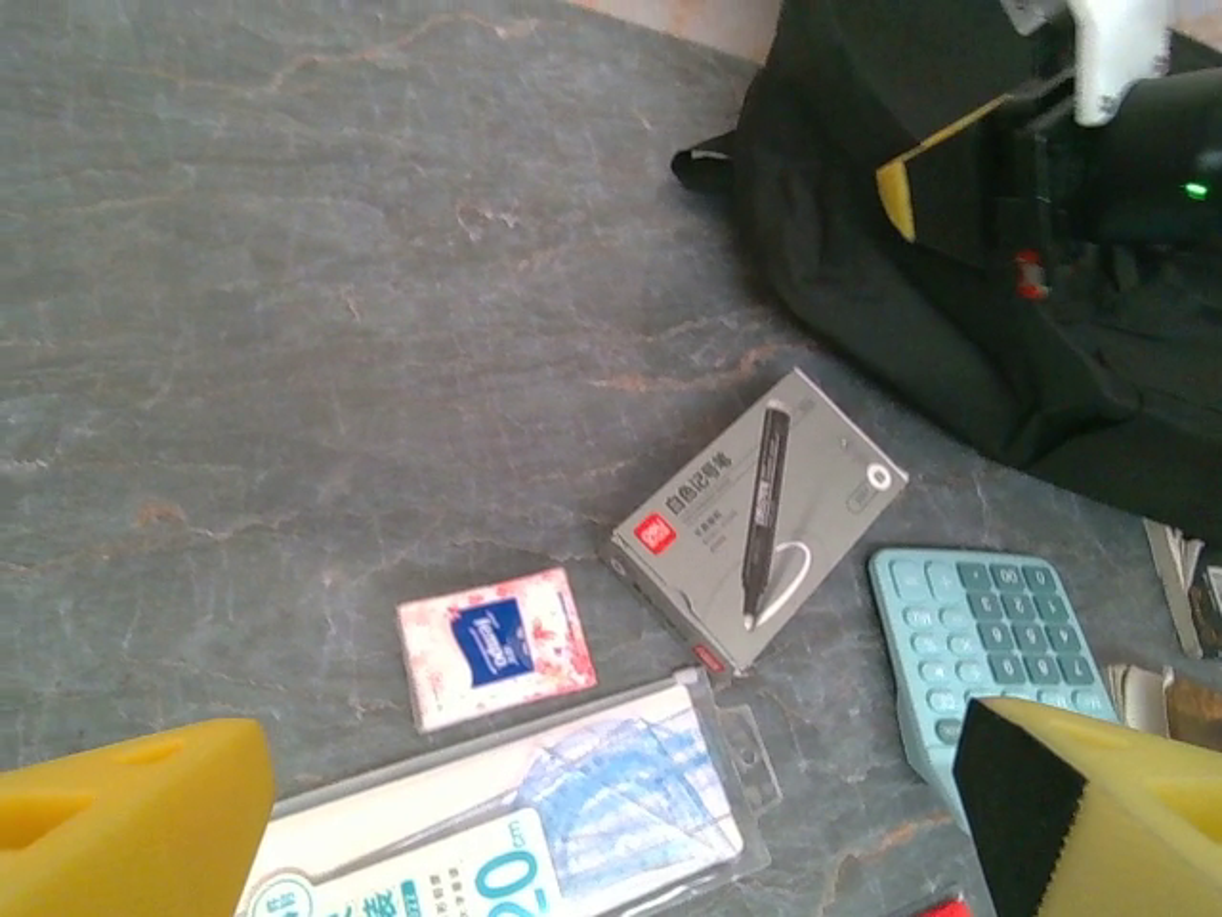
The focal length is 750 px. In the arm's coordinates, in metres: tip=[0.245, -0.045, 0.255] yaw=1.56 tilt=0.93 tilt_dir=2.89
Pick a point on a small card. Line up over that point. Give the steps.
Small card: pixel (493, 644)
Where the gripper would land: (442, 793)
Error right in the image ≈ 0.014 m
Error up in the image ≈ 0.056 m
Image right, in the arm's axes = (cos(yaw), sin(yaw)) = (cos(1.56), sin(1.56)) = (0.011, 1.000)
Image up, in the arm's axes = (-sin(yaw), cos(yaw)) = (-1.000, 0.011)
Move = error right · image right + error up · image up = 0.014 · (0.011, 1.000) + 0.056 · (-1.000, 0.011) = (-0.056, 0.015) m
New position = tip + move = (0.245, -0.045) + (-0.056, 0.015) = (0.189, -0.030) m
Distance to move = √((-0.056)² + 0.015²) = 0.058 m
Lined up before the move (within 0.02 m)? 0.058 ≥ 0.02, so no
